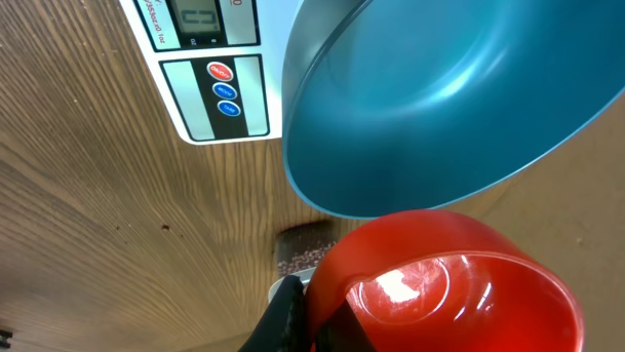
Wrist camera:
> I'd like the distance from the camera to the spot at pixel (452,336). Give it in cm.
10.0 centimetres
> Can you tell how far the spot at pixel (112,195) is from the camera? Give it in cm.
28.4 centimetres
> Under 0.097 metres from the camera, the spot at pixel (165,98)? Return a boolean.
False
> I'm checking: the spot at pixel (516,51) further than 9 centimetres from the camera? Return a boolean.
True
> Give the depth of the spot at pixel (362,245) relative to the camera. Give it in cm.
7.7 centimetres
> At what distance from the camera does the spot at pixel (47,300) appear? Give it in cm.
40.8 centimetres
